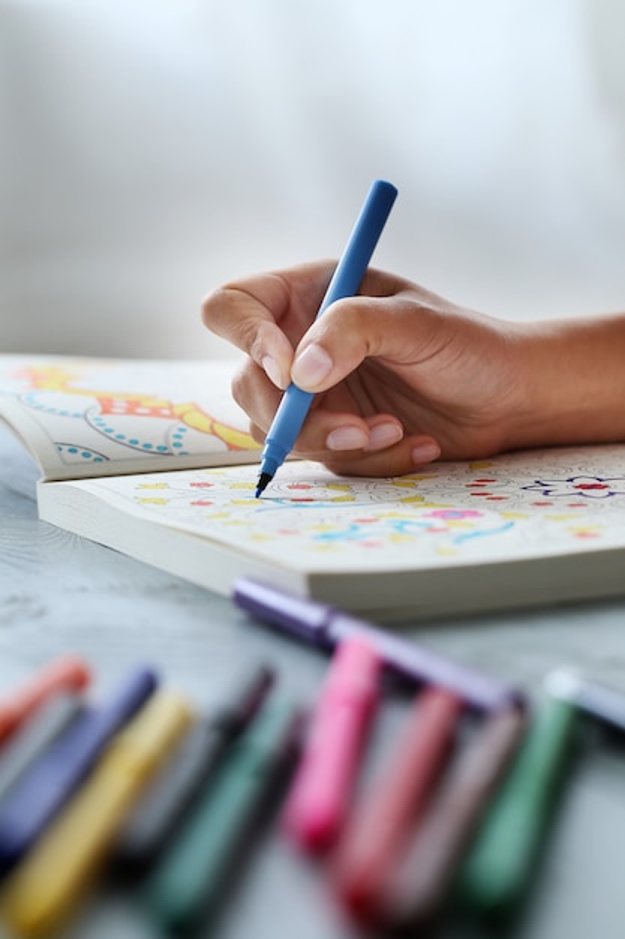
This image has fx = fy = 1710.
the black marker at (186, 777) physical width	11 mm
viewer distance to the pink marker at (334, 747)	486 mm
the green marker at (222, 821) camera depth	446 mm
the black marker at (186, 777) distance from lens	464 mm
